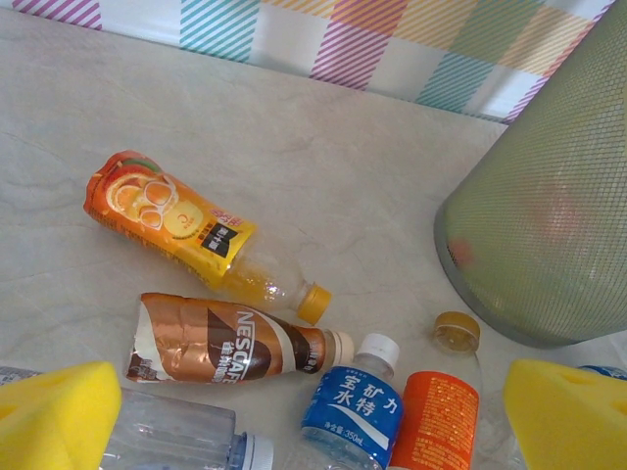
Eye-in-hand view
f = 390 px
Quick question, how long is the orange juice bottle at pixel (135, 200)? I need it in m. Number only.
0.201
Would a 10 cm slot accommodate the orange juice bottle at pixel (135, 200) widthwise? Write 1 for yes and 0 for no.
1
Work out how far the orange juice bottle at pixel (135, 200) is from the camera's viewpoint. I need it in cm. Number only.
28.4
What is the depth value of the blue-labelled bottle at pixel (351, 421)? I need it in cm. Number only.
24.2
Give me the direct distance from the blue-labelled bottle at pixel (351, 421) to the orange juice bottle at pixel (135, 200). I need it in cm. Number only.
21.5
